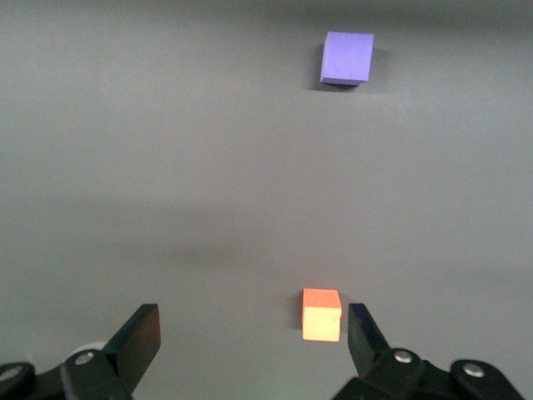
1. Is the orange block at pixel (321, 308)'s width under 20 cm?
Yes.
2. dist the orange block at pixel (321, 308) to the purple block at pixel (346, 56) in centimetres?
Approx. 38.6 cm.
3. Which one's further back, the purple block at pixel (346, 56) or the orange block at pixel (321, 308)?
The orange block.
